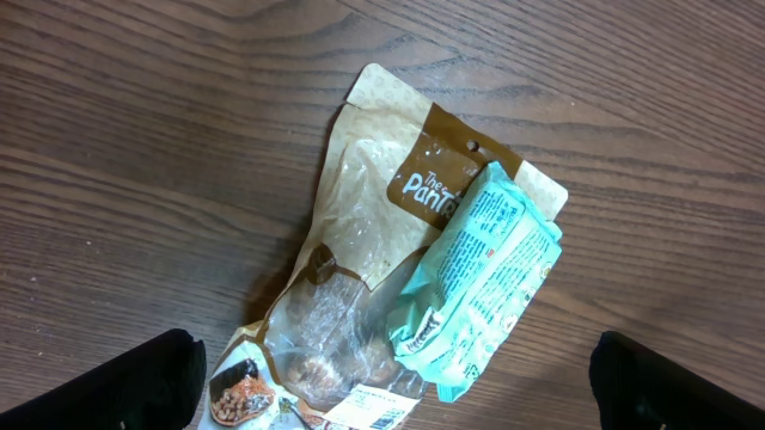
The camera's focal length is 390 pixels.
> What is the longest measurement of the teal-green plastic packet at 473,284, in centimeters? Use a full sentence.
The physical length of the teal-green plastic packet at 473,284 comes to roughly 11.7 cm.
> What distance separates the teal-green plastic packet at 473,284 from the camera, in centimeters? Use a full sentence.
The range from the camera to the teal-green plastic packet at 473,284 is 21.4 cm.
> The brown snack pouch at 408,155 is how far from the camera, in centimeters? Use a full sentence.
Looking through the camera, the brown snack pouch at 408,155 is about 21.4 cm away.
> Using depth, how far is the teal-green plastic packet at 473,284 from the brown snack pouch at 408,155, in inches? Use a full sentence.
The vector from the teal-green plastic packet at 473,284 to the brown snack pouch at 408,155 has a length of 3.1 in.
